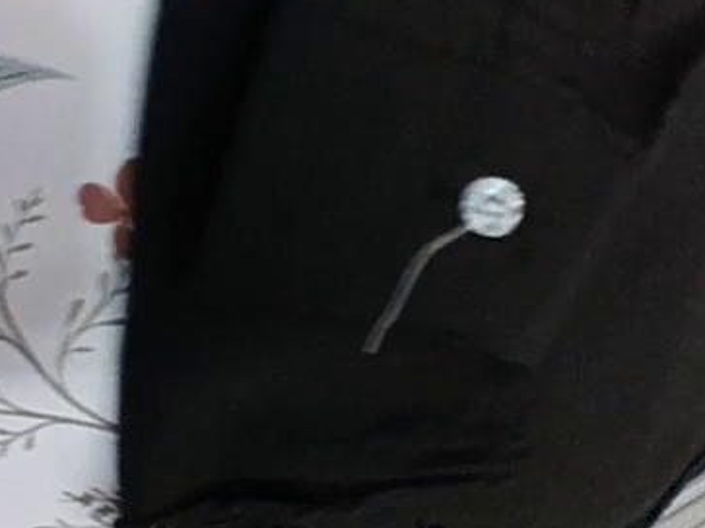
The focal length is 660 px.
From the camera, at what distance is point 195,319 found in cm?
11.6

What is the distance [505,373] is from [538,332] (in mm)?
12

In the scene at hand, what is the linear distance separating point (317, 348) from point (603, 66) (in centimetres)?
8.4

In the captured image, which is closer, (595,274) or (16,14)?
(16,14)

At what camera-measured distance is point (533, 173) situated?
0.13 metres

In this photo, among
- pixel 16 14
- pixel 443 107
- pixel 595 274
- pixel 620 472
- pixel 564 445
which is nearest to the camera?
pixel 16 14

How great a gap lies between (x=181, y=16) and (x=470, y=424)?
0.11 metres

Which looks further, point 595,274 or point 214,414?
point 595,274

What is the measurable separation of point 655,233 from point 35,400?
0.15m

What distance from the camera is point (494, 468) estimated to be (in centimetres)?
16.8

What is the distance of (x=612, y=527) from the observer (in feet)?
0.73

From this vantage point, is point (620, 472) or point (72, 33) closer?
point (72, 33)

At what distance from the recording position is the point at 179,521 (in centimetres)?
13.3

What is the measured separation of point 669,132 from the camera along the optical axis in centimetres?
15.1

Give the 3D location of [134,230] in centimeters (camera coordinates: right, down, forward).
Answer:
(-3.8, -0.6, 11.2)

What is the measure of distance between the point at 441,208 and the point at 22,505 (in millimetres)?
109

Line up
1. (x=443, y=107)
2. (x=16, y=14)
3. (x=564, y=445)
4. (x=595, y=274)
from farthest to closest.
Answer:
(x=564, y=445) → (x=595, y=274) → (x=443, y=107) → (x=16, y=14)

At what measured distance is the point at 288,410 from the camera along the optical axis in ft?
0.43

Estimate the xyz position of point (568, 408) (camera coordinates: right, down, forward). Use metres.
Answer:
(0.059, 0.040, 0.172)

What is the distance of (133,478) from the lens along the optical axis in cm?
12.8

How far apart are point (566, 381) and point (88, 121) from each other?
0.430 ft

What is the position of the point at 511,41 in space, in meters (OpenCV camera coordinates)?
(0.030, -0.041, 0.117)

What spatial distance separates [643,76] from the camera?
13.9cm
